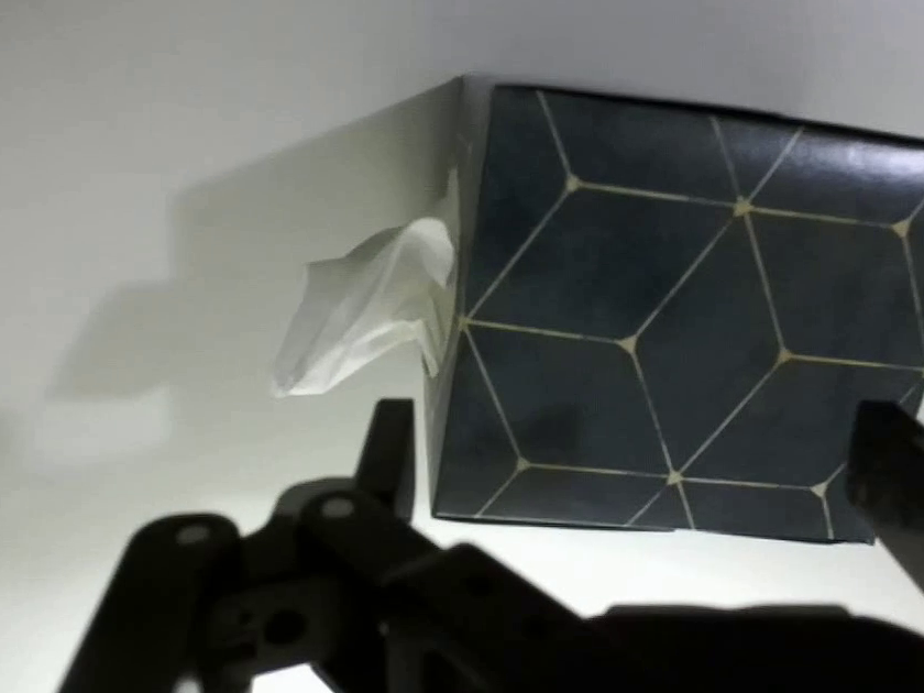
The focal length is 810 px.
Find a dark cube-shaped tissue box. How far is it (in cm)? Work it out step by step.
Location: (719, 251)
Edge pixels: (689, 528), (741, 112)
Size in pixels = √((741 − 689)² + (528 − 112)²) = 419 px
Actual size ≈ 11.0 cm
Distance from the camera = focal length × actual size / size in pixels = 810 × 11.0 / 419 = 21.3 cm
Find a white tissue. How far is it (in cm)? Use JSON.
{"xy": [377, 295], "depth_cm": 19.9}
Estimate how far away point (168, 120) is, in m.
0.281
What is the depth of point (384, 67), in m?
0.282
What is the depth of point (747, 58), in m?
0.293
